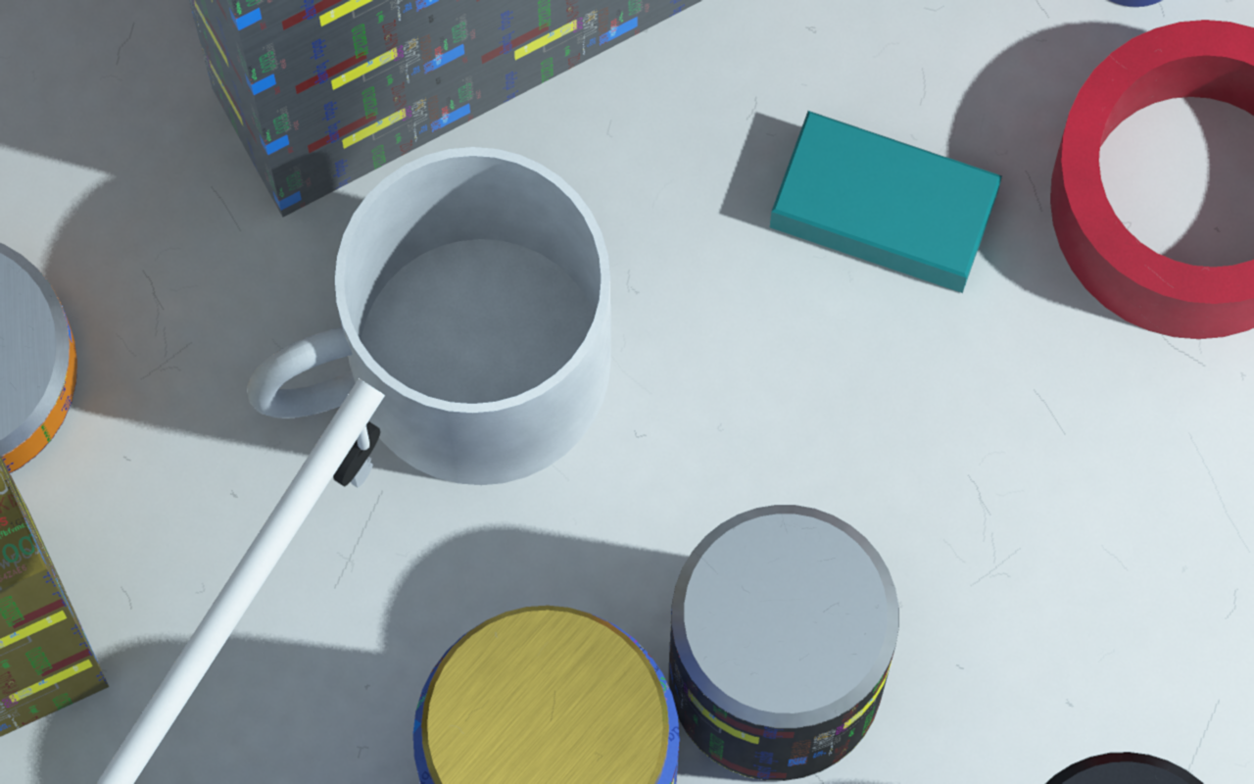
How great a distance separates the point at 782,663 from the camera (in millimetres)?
1625

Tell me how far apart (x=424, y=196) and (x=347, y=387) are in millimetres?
75

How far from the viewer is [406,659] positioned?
173.7 centimetres

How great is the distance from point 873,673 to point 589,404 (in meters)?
0.161

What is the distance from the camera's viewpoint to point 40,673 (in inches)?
65.73

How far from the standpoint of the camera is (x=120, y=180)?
5.836 ft

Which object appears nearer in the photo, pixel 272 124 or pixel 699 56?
pixel 272 124

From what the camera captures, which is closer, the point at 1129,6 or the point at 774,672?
the point at 774,672

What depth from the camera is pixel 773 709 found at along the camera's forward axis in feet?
5.318

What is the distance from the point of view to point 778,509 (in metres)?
1.639

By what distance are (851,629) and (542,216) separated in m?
0.193

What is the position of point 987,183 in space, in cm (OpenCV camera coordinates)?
(12.6, -7.3, 175.5)

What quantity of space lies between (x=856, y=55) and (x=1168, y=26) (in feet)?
0.381

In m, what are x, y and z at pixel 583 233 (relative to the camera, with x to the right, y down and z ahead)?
(-0.015, -0.053, 1.688)

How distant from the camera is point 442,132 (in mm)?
1780

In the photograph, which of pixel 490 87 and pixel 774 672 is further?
pixel 490 87

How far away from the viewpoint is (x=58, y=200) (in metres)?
1.777
